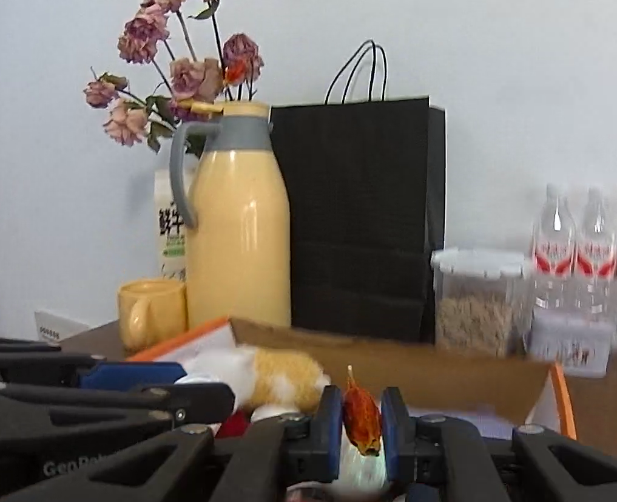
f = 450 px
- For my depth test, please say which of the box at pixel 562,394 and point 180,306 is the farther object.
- Point 180,306.
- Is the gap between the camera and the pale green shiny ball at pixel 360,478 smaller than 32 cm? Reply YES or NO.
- YES.
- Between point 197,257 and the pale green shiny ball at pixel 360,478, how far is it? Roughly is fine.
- About 37 cm.
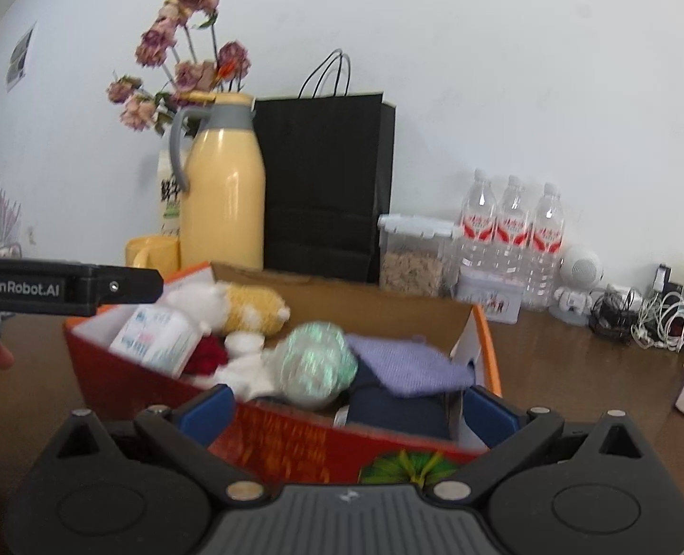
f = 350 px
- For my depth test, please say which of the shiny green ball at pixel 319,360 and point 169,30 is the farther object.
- Point 169,30.
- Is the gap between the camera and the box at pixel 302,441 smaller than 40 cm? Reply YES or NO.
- YES.
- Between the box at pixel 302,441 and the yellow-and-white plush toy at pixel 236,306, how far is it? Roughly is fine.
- About 21 cm.
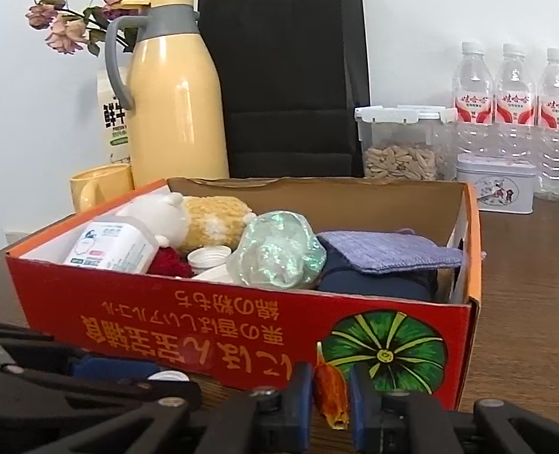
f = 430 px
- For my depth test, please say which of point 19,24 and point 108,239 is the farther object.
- Point 19,24.
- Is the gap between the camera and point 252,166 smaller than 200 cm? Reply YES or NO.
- YES.
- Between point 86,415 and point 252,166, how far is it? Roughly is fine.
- About 56 cm.
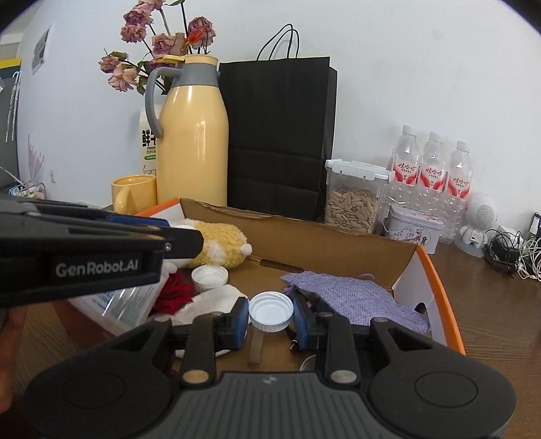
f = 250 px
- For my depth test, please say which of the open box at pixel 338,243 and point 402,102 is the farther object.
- Point 402,102.
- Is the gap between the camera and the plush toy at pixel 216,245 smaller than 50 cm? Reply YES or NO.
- YES.
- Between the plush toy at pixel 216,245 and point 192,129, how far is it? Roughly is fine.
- About 22 cm.
